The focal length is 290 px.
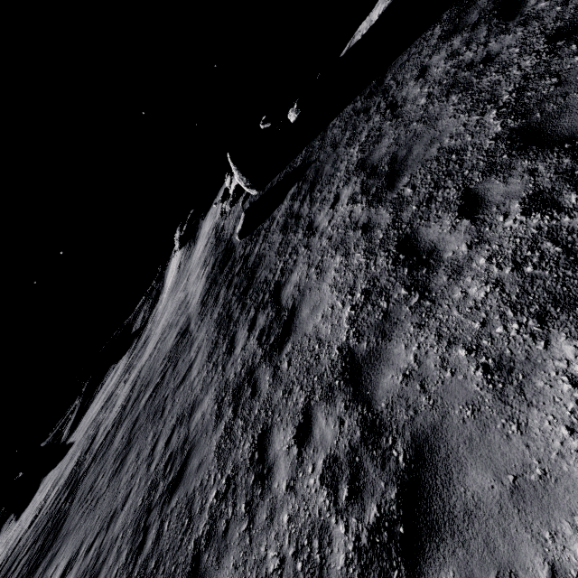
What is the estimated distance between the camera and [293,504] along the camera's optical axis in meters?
3.78

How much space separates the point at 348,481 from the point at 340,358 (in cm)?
168

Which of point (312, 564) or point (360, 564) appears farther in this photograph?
point (312, 564)

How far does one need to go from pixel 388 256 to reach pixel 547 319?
253 cm

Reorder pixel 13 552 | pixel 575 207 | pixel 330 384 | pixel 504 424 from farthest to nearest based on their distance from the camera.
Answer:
pixel 13 552 → pixel 330 384 → pixel 575 207 → pixel 504 424

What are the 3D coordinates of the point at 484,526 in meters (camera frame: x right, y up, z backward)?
(1.52, -1.85, -2.25)

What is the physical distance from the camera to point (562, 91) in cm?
404

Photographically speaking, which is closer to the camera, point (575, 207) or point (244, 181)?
point (575, 207)

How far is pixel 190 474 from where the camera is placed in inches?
248

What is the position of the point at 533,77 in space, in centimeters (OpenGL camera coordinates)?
(390, 338, -461)

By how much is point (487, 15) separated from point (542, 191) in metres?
6.16

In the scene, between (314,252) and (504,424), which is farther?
(314,252)

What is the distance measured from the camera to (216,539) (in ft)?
14.9

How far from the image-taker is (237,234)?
13219mm

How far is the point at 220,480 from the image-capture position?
17.4 ft

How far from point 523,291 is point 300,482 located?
356 cm

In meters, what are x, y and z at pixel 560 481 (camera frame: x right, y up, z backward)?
(1.94, -1.38, -2.07)

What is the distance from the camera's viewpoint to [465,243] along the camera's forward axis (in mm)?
3918

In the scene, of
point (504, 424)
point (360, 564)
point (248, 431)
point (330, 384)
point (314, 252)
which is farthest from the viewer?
point (314, 252)

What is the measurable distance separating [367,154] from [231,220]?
1052 centimetres

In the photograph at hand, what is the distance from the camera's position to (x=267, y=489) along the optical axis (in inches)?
168

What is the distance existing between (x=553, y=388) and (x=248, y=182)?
44.6ft

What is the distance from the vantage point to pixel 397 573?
8.23ft
